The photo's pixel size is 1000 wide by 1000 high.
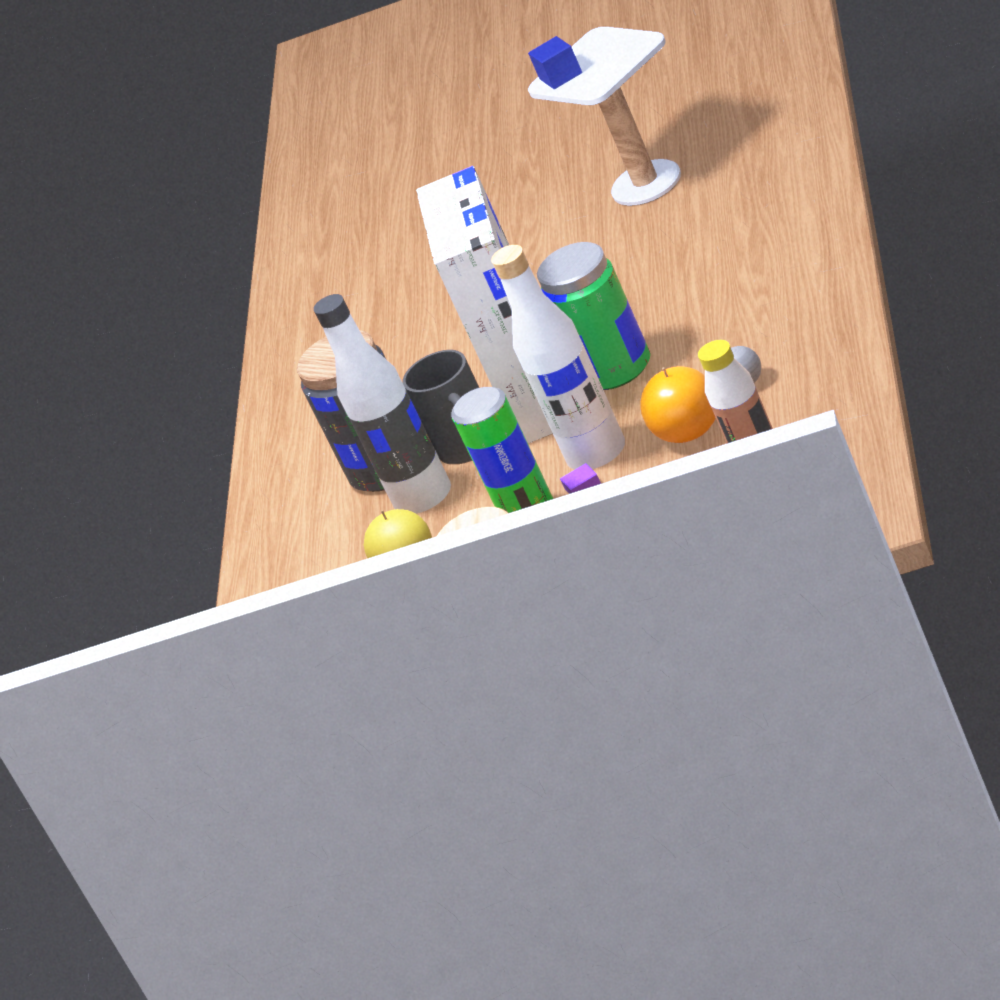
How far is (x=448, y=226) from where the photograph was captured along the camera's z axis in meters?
3.303

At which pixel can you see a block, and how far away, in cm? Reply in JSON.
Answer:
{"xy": [555, 62], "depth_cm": 357.3}

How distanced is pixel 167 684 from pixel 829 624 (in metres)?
0.509

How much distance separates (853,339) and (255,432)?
0.651 metres

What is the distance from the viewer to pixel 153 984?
2.875 meters

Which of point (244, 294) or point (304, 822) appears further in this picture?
point (244, 294)

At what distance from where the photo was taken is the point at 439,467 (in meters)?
3.349

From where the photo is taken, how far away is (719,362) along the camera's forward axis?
10.284ft

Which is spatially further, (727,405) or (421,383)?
(421,383)

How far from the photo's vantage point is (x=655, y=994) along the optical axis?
288.2 cm

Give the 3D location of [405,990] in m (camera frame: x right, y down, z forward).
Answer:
(-0.077, 0.402, 2.879)

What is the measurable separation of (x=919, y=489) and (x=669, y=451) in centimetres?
26.9

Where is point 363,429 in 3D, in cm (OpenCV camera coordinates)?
(-12.8, -6.6, 330.2)

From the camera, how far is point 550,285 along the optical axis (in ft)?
10.932

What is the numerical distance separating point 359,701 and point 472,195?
77.2 cm

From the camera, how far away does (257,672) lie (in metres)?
2.690

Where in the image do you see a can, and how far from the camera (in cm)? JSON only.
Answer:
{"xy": [500, 450], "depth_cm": 320.8}

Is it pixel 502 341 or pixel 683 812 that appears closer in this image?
pixel 683 812

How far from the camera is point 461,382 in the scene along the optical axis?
3351 millimetres
